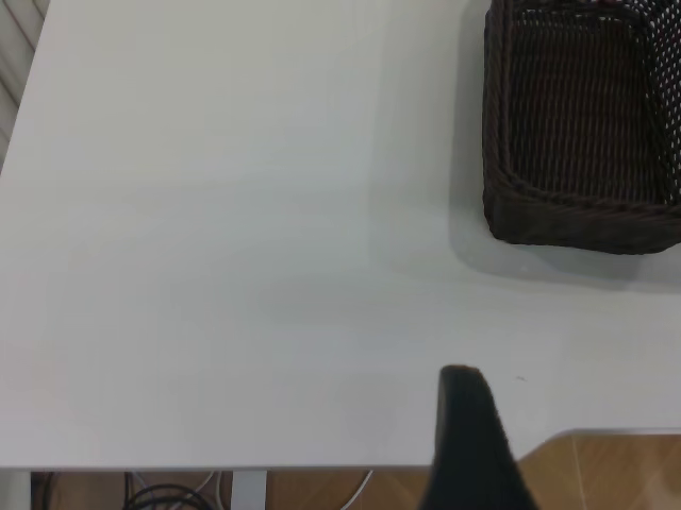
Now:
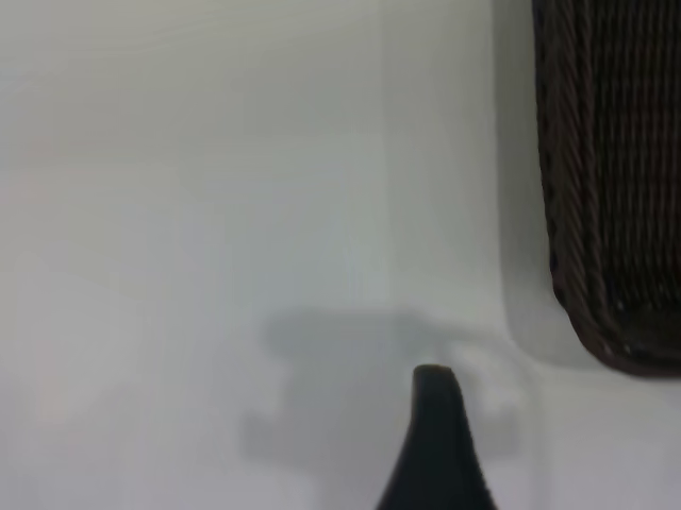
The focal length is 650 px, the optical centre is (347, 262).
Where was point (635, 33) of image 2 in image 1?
[553, 71]
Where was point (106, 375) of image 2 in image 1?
[139, 240]
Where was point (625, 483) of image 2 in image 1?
[531, 360]
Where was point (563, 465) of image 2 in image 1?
[483, 342]
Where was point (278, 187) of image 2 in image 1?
[293, 134]
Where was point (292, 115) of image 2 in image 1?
[311, 93]
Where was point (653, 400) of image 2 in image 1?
[555, 303]
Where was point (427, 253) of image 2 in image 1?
[396, 188]
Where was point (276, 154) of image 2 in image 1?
[295, 114]
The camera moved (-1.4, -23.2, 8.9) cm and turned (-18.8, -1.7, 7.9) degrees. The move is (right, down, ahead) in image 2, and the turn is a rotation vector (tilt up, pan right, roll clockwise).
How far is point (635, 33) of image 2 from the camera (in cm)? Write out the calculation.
Match in image 1: (553, 71)
Lens distortion: small
Corrected for the turn = (553, 71) rotated by (18.8, 1.7, -7.9) degrees = (564, -235)
Shift in y = -235 − 33 = -268 px
Pixels from centre = -235 − 262 = -497 px
Depth = (focal length × move down − pixels from centre × move ahead) / shift = (650 × (-23.2) − (-497) × 8.9) / (-268) = (-15080 − (-4423.3)) / (-268) = -10656.7 / (-268) = 39.8 cm
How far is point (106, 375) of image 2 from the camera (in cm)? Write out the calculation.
Match in image 1: (139, 240)
Lens distortion: small
Corrected for the turn = (139, 240) rotated by (18.8, 1.7, -7.9) degrees = (132, 48)
Shift in y = 48 − 375 = -327 px
Pixels from centre = 48 − 262 = -214 px
Depth = (focal length × move down − pixels from centre × move ahead) / shift = (650 × (-23.2) − (-214) × 8.9) / (-327) = (-15080 − (-1904.6)) / (-327) = -13175.4 / (-327) = 40.3 cm
